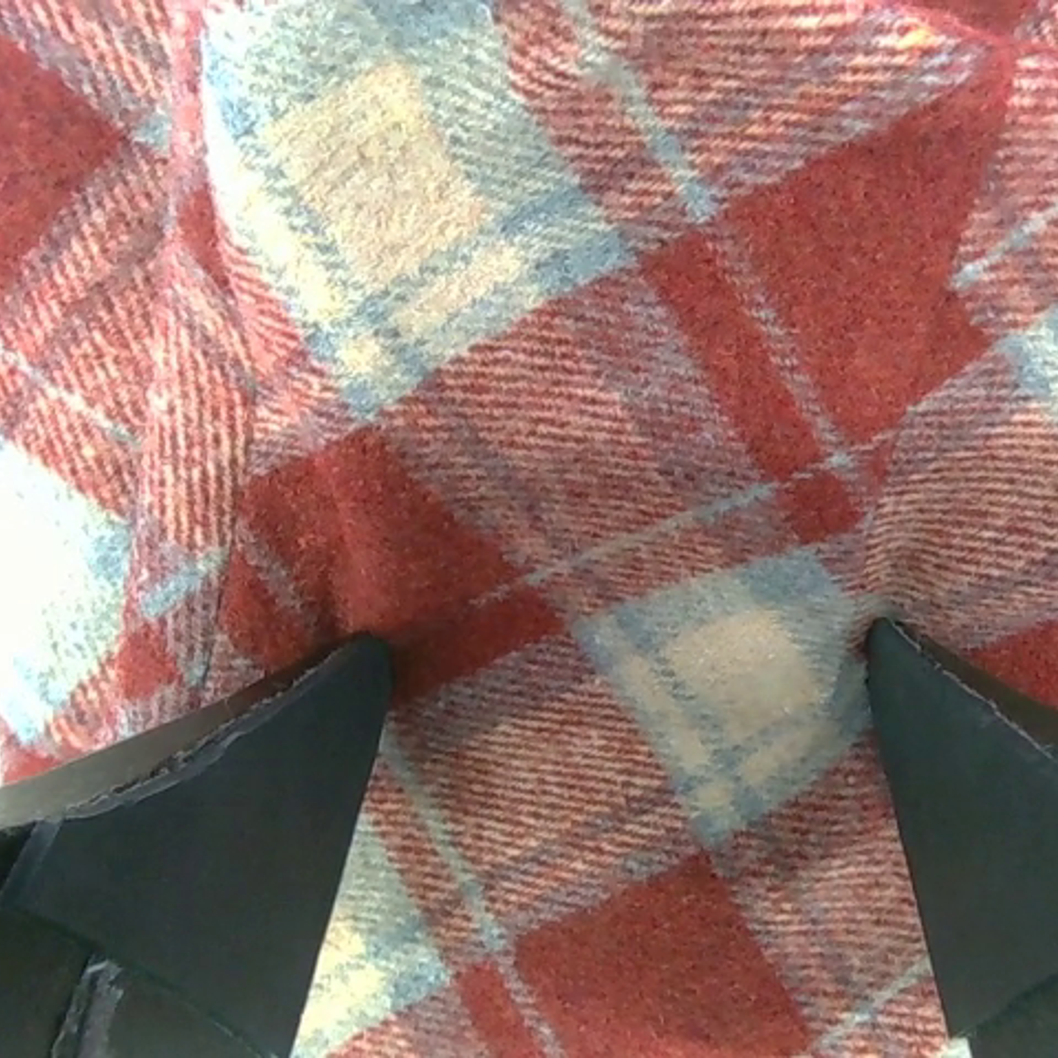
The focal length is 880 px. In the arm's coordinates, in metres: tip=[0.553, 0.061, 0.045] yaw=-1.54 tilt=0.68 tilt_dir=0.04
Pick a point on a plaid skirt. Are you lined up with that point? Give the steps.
Plaid skirt: pixel (675, 378)
Where the gripper would land if it went straight down: (626, 647)
Error right in the picture ≈ 0.008 m
Error up in the picture ≈ 0.046 m
Picture right, in the arm's axes = (cos(yaw), sin(yaw)) = (cos(-1.54), sin(-1.54)) = (0.031, -1.000)
Picture up, in the arm's axes = (-sin(yaw), cos(yaw)) = (1.000, 0.031)
Move = error right × picture right + error up × picture up = 0.008 × (0.031, -1.000) + 0.046 × (1.000, 0.031) = (0.046, -0.007) m
New position = tip + move = (0.553, 0.061) + (0.046, -0.007) = (0.599, 0.054) m
Distance to move = √(0.046² + (-0.007)²) = 0.047 m
Lined up (within 0.02 m)? 0.047 ≥ 0.02, so no
